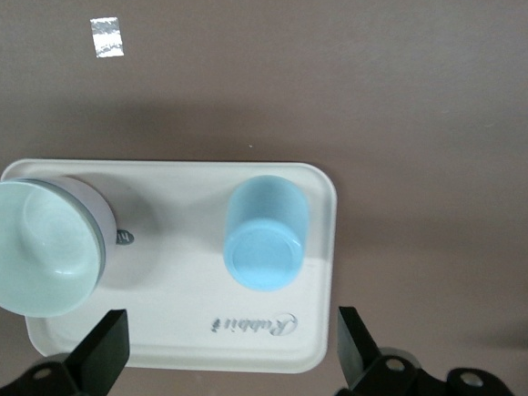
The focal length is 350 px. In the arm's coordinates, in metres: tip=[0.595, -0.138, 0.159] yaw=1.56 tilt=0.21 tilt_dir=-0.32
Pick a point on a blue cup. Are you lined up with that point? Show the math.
Blue cup: at (266, 241)
Going straight down, the gripper lands at: (248, 239)
Offset right in the picture ≈ 0.012 m
Offset up in the picture ≈ -0.002 m
Picture right, in the arm's axes = (cos(yaw), sin(yaw)) = (cos(1.56), sin(1.56)) = (0.011, 1.000)
Picture up, in the arm's axes = (-sin(yaw), cos(yaw)) = (-1.000, 0.011)
Move = offset right × picture right + offset up × picture up = 0.012 × (0.011, 1.000) + (-0.002) × (-1.000, 0.011) = (0.002, 0.012) m
New position = tip + move = (0.595, -0.138) + (0.002, 0.012) = (0.597, -0.126) m
Distance to move = √(0.002² + 0.012²) = 0.012 m
Lined up (within 0.02 m)? 0.012 < 0.02, so yes
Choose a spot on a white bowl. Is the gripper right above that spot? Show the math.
White bowl: at (31, 246)
Going straight down, the gripper lands at: (248, 239)
Offset right in the picture ≈ -0.200 m
Offset up in the picture ≈ -0.033 m
Picture right, in the arm's axes = (cos(yaw), sin(yaw)) = (cos(1.56), sin(1.56)) = (0.011, 1.000)
Picture up, in the arm's axes = (-sin(yaw), cos(yaw)) = (-1.000, 0.011)
Move = offset right × picture right + offset up × picture up = -0.200 × (0.011, 1.000) + (-0.033) × (-1.000, 0.011) = (0.031, -0.200) m
New position = tip + move = (0.595, -0.138) + (0.031, -0.200) = (0.626, -0.338) m
Distance to move = √(0.031² + (-0.200)²) = 0.202 m
Lined up (within 0.02 m)? 0.202 ≥ 0.02, so no
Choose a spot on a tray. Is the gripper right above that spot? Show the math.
Tray: at (173, 309)
Going straight down, the gripper lands at: (248, 239)
Offset right in the picture ≈ -0.087 m
Offset up in the picture ≈ -0.118 m
Picture right, in the arm's axes = (cos(yaw), sin(yaw)) = (cos(1.56), sin(1.56)) = (0.011, 1.000)
Picture up, in the arm's axes = (-sin(yaw), cos(yaw)) = (-1.000, 0.011)
Move = offset right × picture right + offset up × picture up = -0.087 × (0.011, 1.000) + (-0.118) × (-1.000, 0.011) = (0.117, -0.088) m
New position = tip + move = (0.595, -0.138) + (0.117, -0.088) = (0.712, -0.226) m
Distance to move = √(0.117² + (-0.088)²) = 0.146 m
Lined up (within 0.02 m)? 0.146 ≥ 0.02, so no
